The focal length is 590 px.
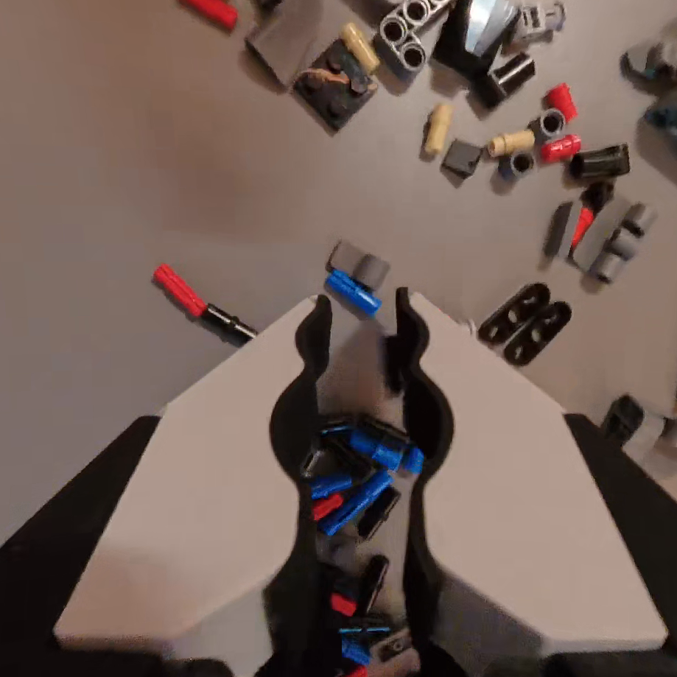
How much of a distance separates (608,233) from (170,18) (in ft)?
0.434

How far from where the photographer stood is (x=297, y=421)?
0.101 meters

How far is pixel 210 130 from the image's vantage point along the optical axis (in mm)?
157

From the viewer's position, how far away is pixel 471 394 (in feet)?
0.319

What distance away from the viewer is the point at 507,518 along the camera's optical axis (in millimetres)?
75

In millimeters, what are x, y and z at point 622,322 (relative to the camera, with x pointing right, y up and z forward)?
(87, 5, 176)

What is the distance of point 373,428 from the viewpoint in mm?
164

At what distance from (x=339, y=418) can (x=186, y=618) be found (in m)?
0.100

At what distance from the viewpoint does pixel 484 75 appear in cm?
16.0

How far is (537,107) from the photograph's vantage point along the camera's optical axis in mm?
168

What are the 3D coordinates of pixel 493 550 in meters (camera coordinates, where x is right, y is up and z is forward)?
(0.019, -0.026, 0.071)

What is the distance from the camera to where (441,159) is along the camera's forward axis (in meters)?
0.165

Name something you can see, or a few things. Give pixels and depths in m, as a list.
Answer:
- blue pin (351, 290): 0.160 m
- red-and-black axle pin (202, 307): 0.154 m
